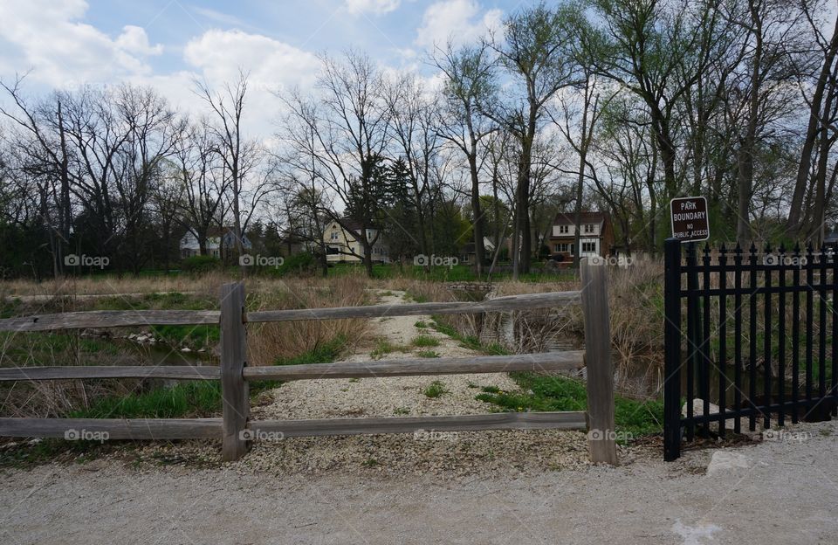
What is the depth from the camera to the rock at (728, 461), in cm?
400.0
